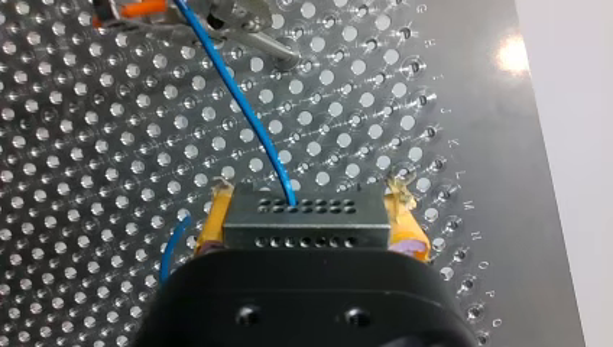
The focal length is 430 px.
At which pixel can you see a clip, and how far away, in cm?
(240,19), 17.1 cm

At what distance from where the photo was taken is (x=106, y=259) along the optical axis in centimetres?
31.8

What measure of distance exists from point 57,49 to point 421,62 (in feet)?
0.794

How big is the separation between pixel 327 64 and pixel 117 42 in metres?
0.139

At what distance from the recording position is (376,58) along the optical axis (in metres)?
0.278

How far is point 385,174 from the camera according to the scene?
0.948 feet

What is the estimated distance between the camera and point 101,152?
0.303m

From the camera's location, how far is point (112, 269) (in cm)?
32.0

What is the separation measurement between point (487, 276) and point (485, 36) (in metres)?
0.159

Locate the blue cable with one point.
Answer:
(239,101)

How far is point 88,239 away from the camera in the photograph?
317 millimetres

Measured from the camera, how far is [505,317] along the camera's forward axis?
30.6 centimetres

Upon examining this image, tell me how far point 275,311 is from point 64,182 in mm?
290

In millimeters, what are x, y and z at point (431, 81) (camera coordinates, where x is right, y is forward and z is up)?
(80, 282, 67)

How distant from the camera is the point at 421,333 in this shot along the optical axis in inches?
2.84

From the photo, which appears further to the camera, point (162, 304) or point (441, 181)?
point (441, 181)

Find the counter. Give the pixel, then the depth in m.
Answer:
(88, 180), 0.310 m

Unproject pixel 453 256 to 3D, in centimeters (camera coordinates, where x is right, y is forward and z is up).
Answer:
(10.1, 30.3, -4.9)

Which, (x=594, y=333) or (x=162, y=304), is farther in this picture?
(x=594, y=333)
